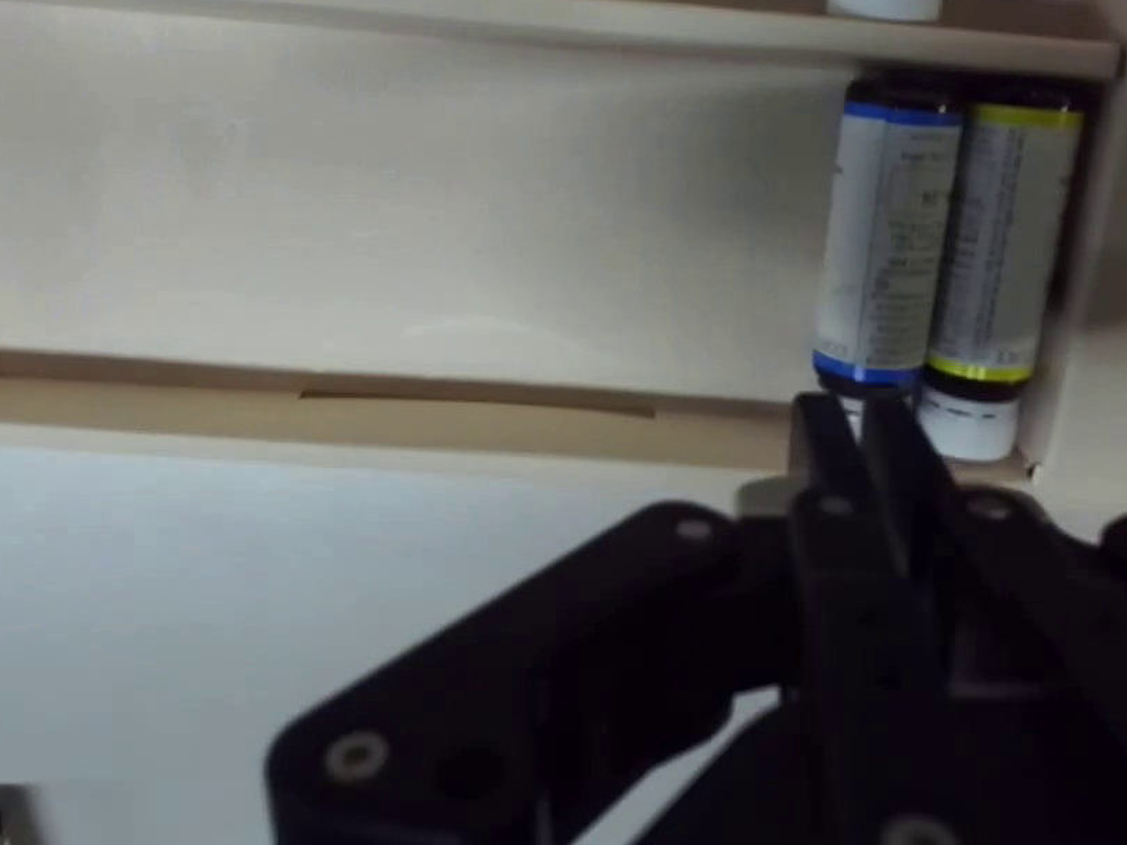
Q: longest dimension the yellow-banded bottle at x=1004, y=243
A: 7.5 cm or so.
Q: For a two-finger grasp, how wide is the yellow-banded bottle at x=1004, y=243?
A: 2.1 cm wide.
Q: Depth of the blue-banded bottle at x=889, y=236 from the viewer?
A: The depth is 19.7 cm.
